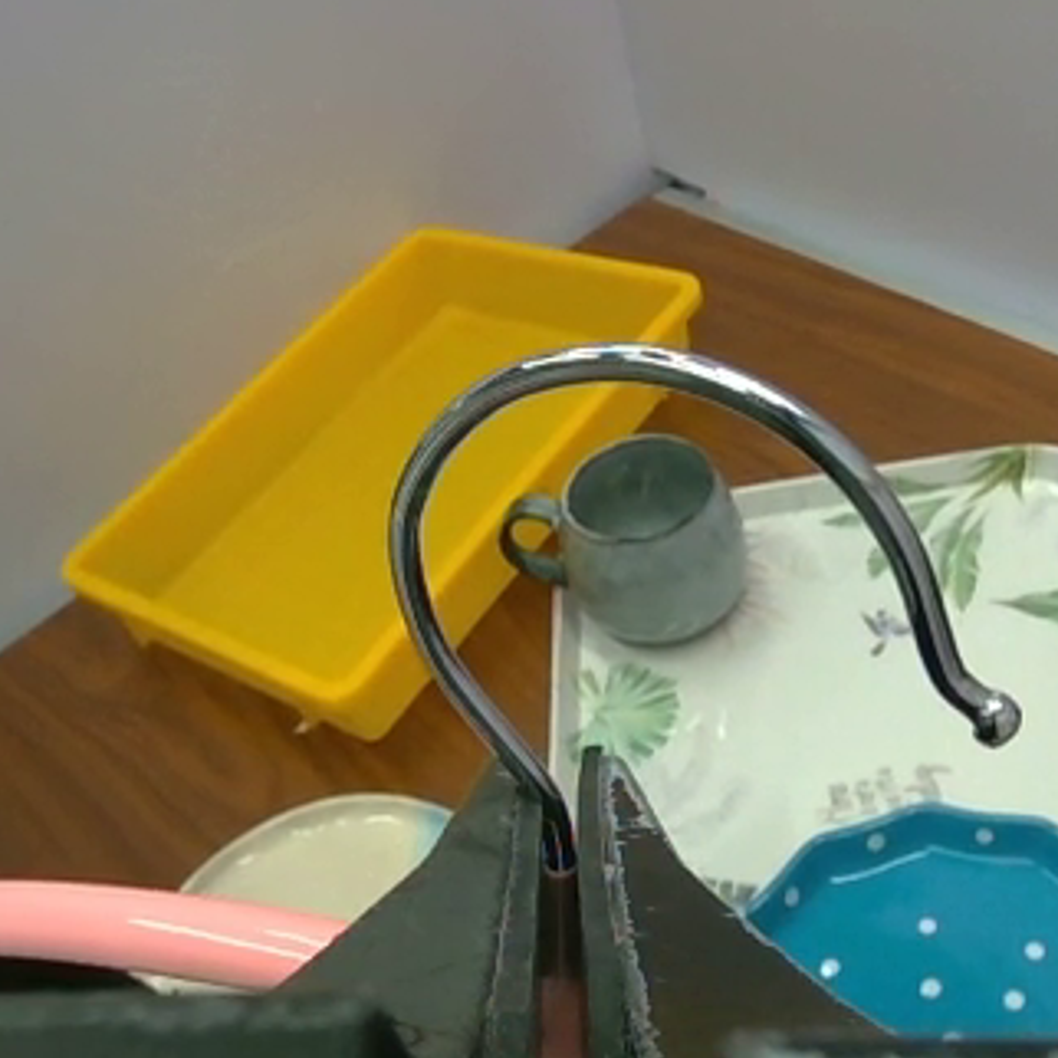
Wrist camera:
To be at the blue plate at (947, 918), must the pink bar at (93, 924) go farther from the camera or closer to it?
farther
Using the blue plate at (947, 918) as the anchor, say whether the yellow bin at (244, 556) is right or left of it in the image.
left
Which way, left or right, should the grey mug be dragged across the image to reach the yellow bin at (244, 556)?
left
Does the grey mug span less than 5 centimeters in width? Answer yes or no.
No
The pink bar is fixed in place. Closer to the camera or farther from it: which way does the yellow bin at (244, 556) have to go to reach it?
closer
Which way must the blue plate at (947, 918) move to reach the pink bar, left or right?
left
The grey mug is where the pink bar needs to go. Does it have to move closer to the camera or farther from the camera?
farther
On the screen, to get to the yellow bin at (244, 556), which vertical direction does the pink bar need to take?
up
